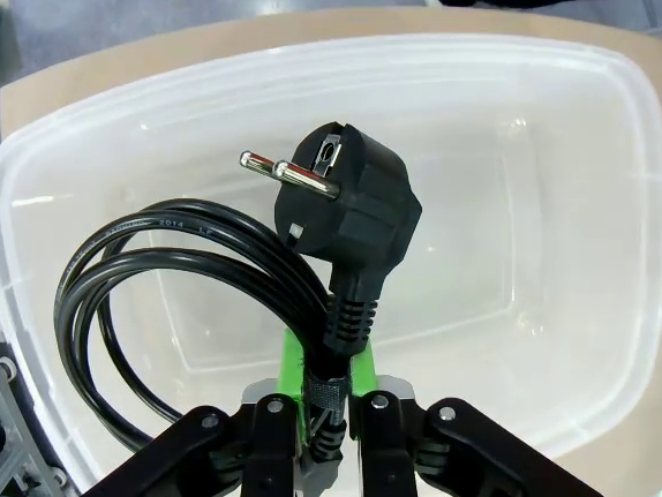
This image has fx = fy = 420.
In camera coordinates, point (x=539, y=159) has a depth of 0.255 metres.
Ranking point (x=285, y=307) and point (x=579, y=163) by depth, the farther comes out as point (x=579, y=163).
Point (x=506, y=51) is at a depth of 0.154 metres.
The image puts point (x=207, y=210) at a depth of 0.129 metres.
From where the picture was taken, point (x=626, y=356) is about 0.201 metres away.
